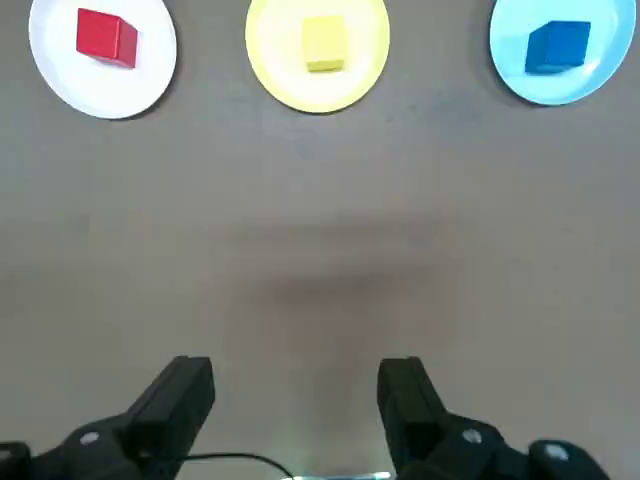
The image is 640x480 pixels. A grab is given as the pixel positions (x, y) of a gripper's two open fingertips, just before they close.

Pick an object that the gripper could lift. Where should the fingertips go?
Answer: [[544, 80], [554, 18]]

